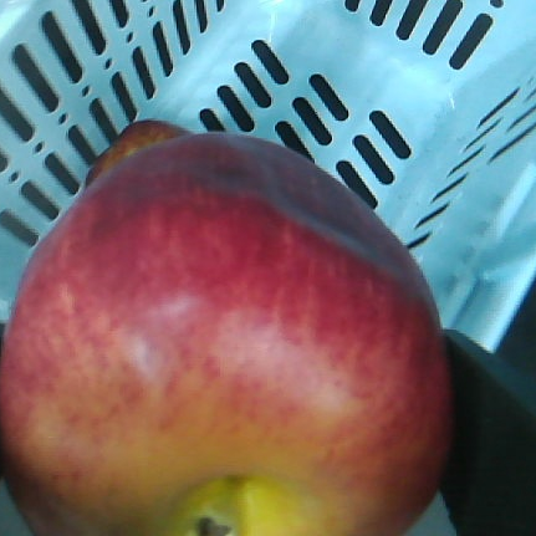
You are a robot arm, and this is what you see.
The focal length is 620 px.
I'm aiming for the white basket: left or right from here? right
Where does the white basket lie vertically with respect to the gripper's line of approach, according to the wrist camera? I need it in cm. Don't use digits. up by two centimetres
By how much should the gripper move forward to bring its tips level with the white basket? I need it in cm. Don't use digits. twenty-six centimetres
